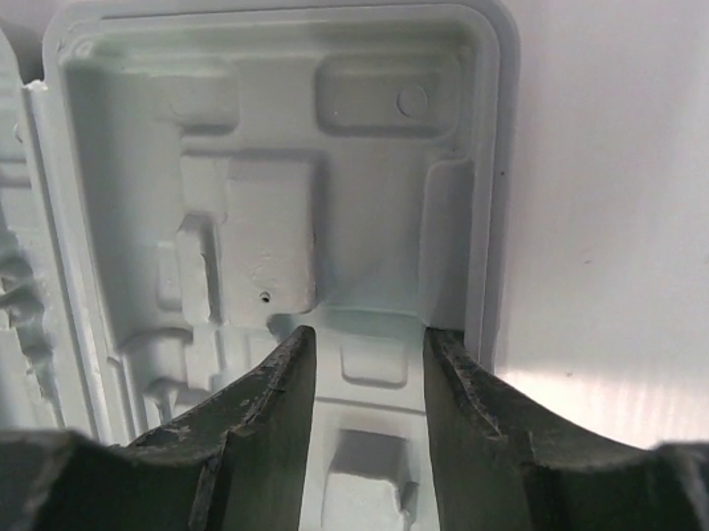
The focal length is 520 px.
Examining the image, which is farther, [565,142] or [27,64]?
[27,64]

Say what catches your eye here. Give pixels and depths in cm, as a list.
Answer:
- moulded recesses (278,130): 14.2 cm

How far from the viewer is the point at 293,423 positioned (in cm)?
10.3

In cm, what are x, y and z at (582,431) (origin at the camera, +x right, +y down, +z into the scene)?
(3.5, 2.5, 7.7)

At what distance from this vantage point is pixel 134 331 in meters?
0.170

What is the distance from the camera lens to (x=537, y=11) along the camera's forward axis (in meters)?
0.125

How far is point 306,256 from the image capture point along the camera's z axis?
0.137 metres

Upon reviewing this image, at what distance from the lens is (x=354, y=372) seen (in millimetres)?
156

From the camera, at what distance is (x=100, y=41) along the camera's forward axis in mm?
138

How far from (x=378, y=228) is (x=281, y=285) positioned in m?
0.031

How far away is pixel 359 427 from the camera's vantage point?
163 millimetres

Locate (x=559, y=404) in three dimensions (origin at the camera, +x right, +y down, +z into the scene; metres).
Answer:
(0.062, 0.042, 0.153)

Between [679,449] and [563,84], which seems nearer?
[679,449]

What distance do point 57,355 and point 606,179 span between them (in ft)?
0.623

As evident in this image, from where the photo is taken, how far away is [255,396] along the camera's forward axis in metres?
0.094

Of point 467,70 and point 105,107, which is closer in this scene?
point 467,70

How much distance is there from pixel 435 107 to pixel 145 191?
0.089m

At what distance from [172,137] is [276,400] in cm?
9.2
